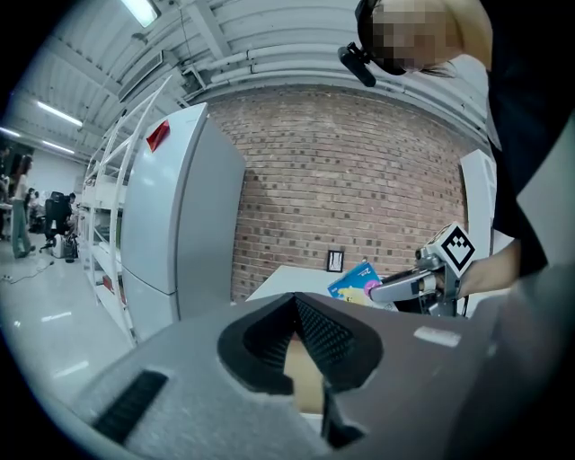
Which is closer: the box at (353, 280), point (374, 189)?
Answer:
box at (353, 280)
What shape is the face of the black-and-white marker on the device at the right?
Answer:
Square
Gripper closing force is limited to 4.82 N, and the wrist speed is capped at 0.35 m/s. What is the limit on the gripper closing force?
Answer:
4.82 N
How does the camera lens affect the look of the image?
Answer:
The fisheye lens bends straight lines and leaves the corners dark.
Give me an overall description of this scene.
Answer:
This is a wide, fisheye view of an indoor workspace with a brick wall, a tall pale refrigerator and white metal shelving. A person on the right, whose face is blurred out, has an arm near a gripper device with a black-and-white marker on it. Dark gripper jaws are in the foreground, and other people can be seen far off on the left.
